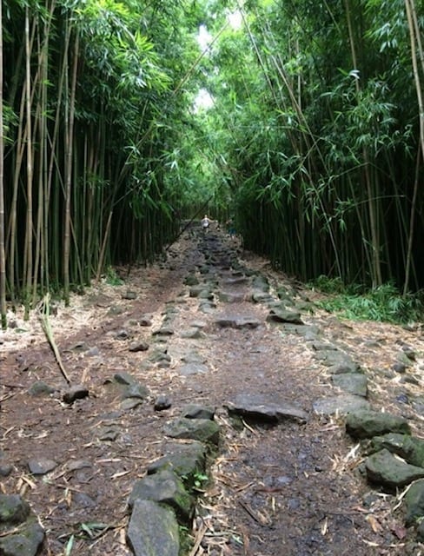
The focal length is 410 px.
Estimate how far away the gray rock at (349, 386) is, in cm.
197.5
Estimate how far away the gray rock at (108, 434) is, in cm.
152.1
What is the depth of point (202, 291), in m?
4.168
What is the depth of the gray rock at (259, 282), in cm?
466.8
